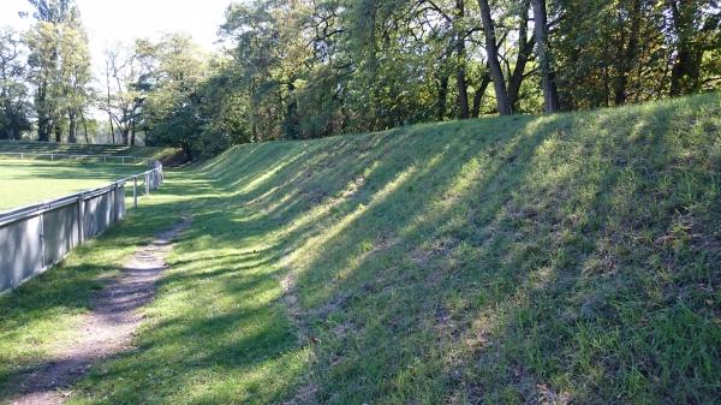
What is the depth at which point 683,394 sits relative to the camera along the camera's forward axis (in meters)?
3.10

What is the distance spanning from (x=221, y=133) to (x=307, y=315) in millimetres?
58513

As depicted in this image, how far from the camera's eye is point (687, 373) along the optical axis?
10.6 ft

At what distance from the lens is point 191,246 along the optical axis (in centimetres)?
1178

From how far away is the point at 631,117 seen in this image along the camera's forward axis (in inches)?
280

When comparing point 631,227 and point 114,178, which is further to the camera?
point 114,178

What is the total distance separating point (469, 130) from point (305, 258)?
5.08 metres

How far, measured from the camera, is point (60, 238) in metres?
9.59

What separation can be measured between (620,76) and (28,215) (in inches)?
635

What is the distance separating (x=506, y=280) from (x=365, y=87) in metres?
20.8

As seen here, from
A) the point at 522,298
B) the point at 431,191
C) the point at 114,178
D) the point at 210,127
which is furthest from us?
the point at 210,127

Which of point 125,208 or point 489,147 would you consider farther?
point 125,208

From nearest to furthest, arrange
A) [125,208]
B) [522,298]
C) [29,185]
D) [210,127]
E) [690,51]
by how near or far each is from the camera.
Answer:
[522,298]
[690,51]
[125,208]
[29,185]
[210,127]

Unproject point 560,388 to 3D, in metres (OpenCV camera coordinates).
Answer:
(1.36, 1.27, 3.52)

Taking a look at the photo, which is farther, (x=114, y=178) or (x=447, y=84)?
(x=114, y=178)

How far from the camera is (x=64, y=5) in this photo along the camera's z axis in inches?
2950

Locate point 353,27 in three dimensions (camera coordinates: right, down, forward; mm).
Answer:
(-272, -7226, 21344)

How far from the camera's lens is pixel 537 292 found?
463cm

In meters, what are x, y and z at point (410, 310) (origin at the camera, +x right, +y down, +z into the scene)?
(0.53, 1.15, 5.49)

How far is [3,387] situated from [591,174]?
6577 millimetres

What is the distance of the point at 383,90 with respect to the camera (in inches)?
1038

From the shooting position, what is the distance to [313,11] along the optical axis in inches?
1519

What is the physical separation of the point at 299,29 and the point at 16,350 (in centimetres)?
3630
